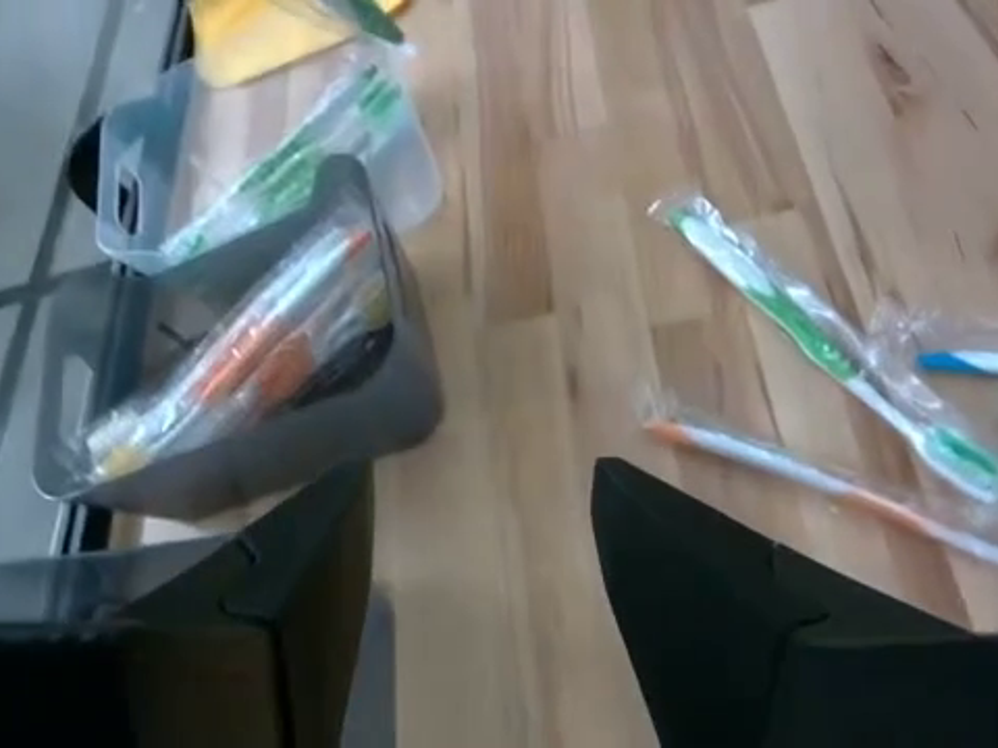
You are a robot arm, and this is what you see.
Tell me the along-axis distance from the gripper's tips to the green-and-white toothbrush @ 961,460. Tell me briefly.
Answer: About 138 mm.
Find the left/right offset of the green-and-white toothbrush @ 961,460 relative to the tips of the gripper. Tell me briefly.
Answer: It comes to 196 mm to the right.
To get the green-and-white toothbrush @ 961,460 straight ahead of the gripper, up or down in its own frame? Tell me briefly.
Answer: Go down.
